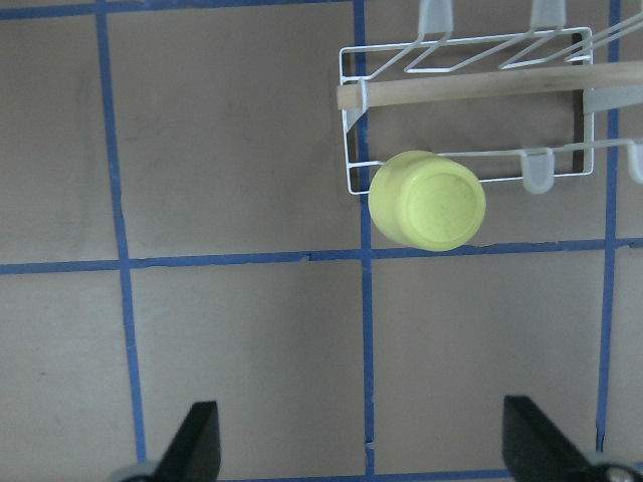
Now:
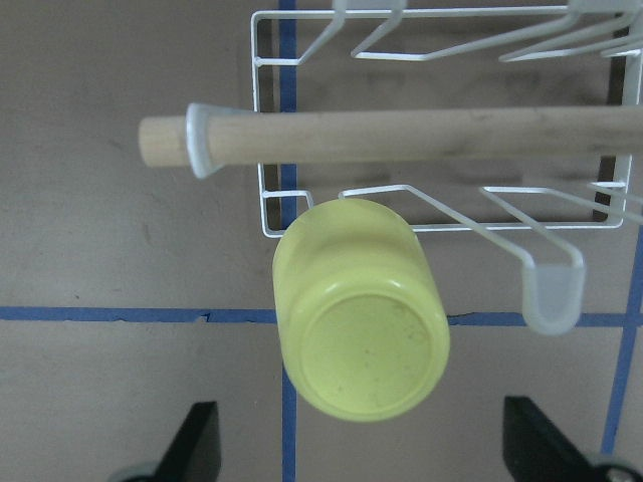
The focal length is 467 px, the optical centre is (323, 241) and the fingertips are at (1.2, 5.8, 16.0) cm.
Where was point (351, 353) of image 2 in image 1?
[433, 208]
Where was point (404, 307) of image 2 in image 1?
[460, 179]
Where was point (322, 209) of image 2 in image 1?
[399, 155]
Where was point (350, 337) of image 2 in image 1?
[432, 199]
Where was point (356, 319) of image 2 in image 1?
[434, 189]
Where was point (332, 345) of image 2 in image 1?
[423, 205]
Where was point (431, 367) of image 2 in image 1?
[477, 212]
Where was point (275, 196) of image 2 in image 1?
[356, 166]
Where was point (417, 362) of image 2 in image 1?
[469, 210]
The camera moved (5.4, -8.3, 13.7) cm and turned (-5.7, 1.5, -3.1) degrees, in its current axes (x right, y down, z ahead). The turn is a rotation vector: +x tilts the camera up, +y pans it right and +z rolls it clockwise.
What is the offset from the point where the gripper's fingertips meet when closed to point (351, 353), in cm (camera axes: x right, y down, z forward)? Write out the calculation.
Same point in image 1: (433, 208)
Lens distortion: small
Corrected for the turn = (433, 208) rotated by (5.7, -1.5, 3.1) degrees = (424, 167)
Parallax in y = 167 − 353 = -186 px
Pixels from centre = 167 − 241 = -74 px
Depth = (focal length × move down − pixels from centre × move ahead) ÷ parallax = (467 × (-8.3) − (-74) × 13.7) ÷ (-186) = (-3876.1 − (-1013.8)) ÷ (-186) = -2862.3 ÷ (-186) = 15.4 cm
Right of the camera = (x − centre x) × depth ÷ focal length = (351 − 323) × 15.4 ÷ 467 = 0.9 cm
Down from the camera = (y − centre y) × depth ÷ focal length = (353 − 241) × 15.4 ÷ 467 = 3.7 cm
From the fingertips = (right, down, depth) − fingertips = (0.9, 3.7, 15.4) − (1.2, 5.8, 16.0) = (-0.3, -2.1, -0.6) cm
Between the fingers? no
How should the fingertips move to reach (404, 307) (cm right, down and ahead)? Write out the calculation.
Same point in image 1: (460, 179)
Lens distortion: small
Corrected for the turn = (460, 179) rotated by (5.7, -1.5, 3.1) degrees = (454, 139)
Parallax in y = 139 − 307 = -168 px
Pixels from centre = 139 − 241 = -102 px
Depth = (focal length × move down − pixels from centre × move ahead) ÷ parallax = (467 × (-8.3) − (-102) × 13.7) ÷ (-168) = (-3876.1 − (-1397.4)) ÷ (-168) = -2478.7 ÷ (-168) = 14.8 cm
Right of the camera = (x − centre x) × depth ÷ focal length = (404 − 323) × 14.8 ÷ 467 = 2.6 cm
Down from the camera = (y − centre y) × depth ÷ focal length = (307 − 241) × 14.8 ÷ 467 = 2.1 cm
From the fingertips = (right, down, depth) − fingertips = (2.6, 2.1, 14.8) − (1.2, 5.8, 16.0) = (1.4, -3.7, -1.2) cm
Between the fingers? no
